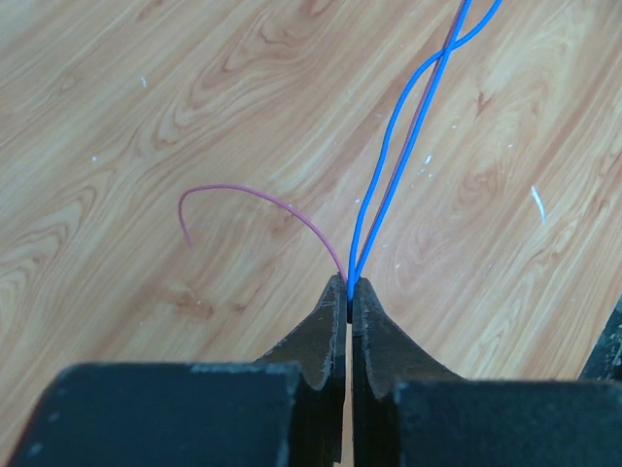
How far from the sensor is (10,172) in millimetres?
290

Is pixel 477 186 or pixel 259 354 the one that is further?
pixel 477 186

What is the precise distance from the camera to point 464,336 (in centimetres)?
31.8

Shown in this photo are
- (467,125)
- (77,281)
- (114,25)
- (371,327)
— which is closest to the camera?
(371,327)

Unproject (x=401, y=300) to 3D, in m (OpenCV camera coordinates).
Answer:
(0.070, 0.051, 0.315)

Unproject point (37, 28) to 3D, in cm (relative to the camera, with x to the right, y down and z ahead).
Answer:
(-18.5, -14.0, 30.5)

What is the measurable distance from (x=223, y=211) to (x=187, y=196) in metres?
0.03

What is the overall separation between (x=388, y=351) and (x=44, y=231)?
279 mm

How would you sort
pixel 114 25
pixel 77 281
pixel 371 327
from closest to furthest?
pixel 371 327, pixel 77 281, pixel 114 25

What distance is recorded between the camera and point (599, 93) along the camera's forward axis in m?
0.37

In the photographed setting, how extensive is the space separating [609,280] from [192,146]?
36.3 cm

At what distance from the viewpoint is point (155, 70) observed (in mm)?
313

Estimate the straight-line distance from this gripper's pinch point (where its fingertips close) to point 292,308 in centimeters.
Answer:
16.0

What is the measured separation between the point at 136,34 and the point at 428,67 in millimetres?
225

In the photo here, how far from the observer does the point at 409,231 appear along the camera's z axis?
323 mm

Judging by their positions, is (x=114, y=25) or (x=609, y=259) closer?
(x=114, y=25)

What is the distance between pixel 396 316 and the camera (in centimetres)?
31.3

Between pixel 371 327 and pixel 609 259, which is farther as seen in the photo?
pixel 609 259

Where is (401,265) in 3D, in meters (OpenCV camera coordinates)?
(0.070, 0.024, 0.319)

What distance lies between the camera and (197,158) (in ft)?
1.01

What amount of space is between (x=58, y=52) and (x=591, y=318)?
45.8cm

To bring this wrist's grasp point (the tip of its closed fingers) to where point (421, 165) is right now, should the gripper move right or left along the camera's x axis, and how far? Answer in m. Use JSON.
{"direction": "right", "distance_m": 0.075}

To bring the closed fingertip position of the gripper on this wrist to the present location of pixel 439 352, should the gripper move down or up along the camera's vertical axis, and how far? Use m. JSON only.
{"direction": "down", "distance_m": 0.073}

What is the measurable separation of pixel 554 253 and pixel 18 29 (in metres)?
0.43

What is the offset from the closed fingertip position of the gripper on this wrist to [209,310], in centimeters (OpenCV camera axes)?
(-8.3, 3.4, 14.6)

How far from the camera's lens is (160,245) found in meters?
0.30

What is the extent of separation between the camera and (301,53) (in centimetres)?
33.1
